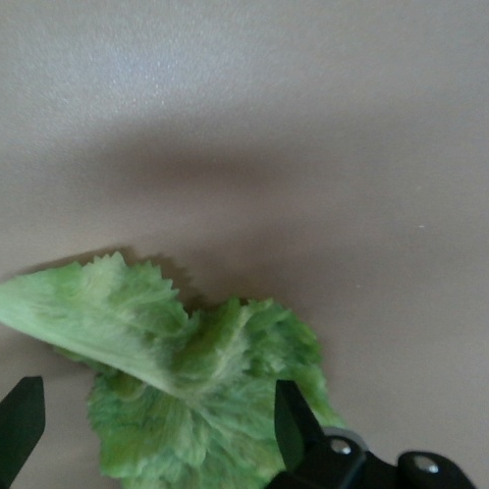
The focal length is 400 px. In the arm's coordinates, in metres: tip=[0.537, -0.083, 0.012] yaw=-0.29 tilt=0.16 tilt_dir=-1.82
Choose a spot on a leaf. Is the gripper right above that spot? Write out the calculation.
Leaf: pixel (197, 378)
Spot straight below the gripper: (162, 389)
Gap right in the picture ≈ 0.014 m
Gap up in the picture ≈ 0.004 m
Picture right, in the arm's axes = (cos(yaw), sin(yaw)) = (cos(-0.29), sin(-0.29)) = (0.958, -0.286)
Picture up, in the arm's axes = (-sin(yaw), cos(yaw)) = (0.286, 0.958)
Move = gap right × picture right + gap up × picture up = 0.014 × (0.958, -0.286) + 0.004 × (0.286, 0.958) = (0.015, 0.000) m
Goal = tip + move = (0.537, -0.083) + (0.015, 0.000) = (0.552, -0.083) m
Length of the move = √(0.015² + 0.000²) = 0.015 m
Lined up (within 0.02 m)? 0.015 < 0.02, so yes
